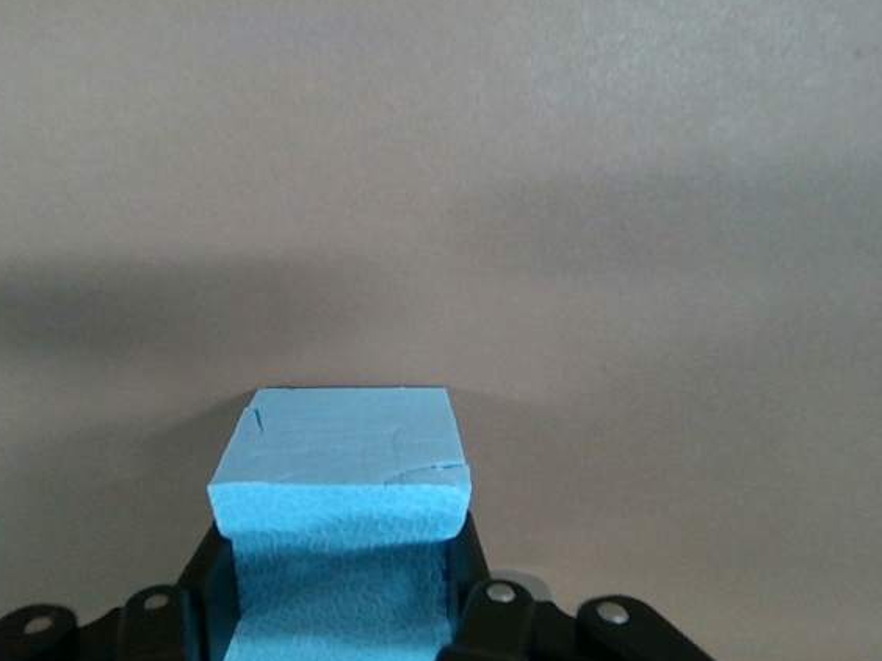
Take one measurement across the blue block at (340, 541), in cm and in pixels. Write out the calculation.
Physical size ≈ 4.9 cm
Endpoints: (232, 541), (445, 541)
Size in the image = 445 - 232 = 213 px
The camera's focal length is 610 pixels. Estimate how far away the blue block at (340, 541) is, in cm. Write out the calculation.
Depth = focal length · physical size / size in the image = 610 · 4.9 / 213 = 14.0 cm
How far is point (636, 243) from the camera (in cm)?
18.4
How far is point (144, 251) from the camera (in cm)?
18.3
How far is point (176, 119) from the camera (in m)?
0.17
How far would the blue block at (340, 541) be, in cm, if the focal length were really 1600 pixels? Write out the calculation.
Depth = focal length · physical size / size in the image = 1600 · 4.9 / 213 = 36.8 cm
